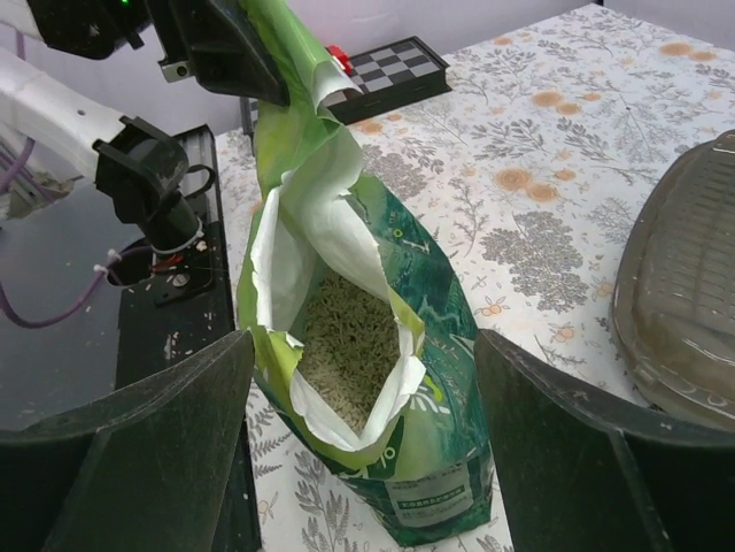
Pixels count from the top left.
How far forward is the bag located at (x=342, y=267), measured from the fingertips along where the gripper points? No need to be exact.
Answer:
4cm ahead.
